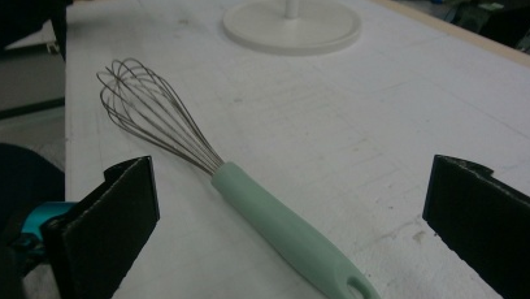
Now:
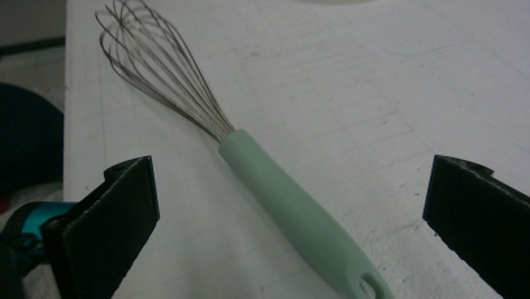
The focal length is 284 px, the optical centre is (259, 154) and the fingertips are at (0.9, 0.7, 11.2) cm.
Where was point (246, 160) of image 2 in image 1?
[236, 187]
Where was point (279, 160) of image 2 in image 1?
[266, 188]
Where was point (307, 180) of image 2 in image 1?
[292, 203]
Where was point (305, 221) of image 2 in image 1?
[294, 235]
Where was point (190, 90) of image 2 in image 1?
[183, 133]
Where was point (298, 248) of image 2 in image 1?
[289, 262]
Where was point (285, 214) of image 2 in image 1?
[275, 231]
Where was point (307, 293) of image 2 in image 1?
out of view
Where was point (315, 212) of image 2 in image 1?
[301, 227]
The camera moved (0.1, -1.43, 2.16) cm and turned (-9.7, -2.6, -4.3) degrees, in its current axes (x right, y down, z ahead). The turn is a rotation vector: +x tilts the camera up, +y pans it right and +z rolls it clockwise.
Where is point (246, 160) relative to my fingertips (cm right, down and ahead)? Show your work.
Match in image 1: (236, 187)
Lens distortion: small
Without the rotation = (236, 187) rotated by (9.7, 2.6, 4.3) degrees = (248, 137)
Shift in y = 137 - 160 = -23 px
Pixels from centre = 137 - 154 = -17 px
Depth = (focal length * move down - pixels from centre * move ahead) / shift = (284 * (-1.43) - (-17) * 2.16) / (-23) = (-406.12 - (-36.72)) / (-23) = -369.4 / (-23) = 16.1 cm
Right of the camera = (x - centre x) * depth / focal length = (246 - 259) * 16.1 / 284 = -0.7 cm
Down from the camera = (y - centre y) * depth / focal length = (160 - 154) * 16.1 / 284 = 0.3 cm
From the fingertips = (right, down, depth) - fingertips = (-0.7, 0.3, 16.1) - (0.9, 0.7, 11.2) = (-1.6, -0.4, 4.9) cm
Would closing now pinch that exact spot? no
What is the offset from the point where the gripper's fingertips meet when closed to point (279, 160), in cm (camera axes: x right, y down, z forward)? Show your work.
Match in image 1: (266, 188)
Lens distortion: small
Without the rotation = (266, 188) rotated by (9.7, 2.6, 4.3) degrees = (278, 141)
Shift in y = 141 - 160 = -19 px
Pixels from centre = 141 - 154 = -13 px
Depth = (focal length * move down - pixels from centre * move ahead) / shift = (284 * (-1.43) - (-13) * 2.16) / (-19) = (-406.12 - (-28.08)) / (-19) = -378.04 / (-19) = 19.9 cm
Right of the camera = (x - centre x) * depth / focal length = (279 - 259) * 19.9 / 284 = 1.4 cm
Down from the camera = (y - centre y) * depth / focal length = (160 - 154) * 19.9 / 284 = 0.4 cm
From the fingertips = (right, down, depth) - fingertips = (1.4, 0.4, 19.9) - (0.9, 0.7, 11.2) = (0.5, -0.3, 8.7) cm
Would closing now pinch that exact spot? no
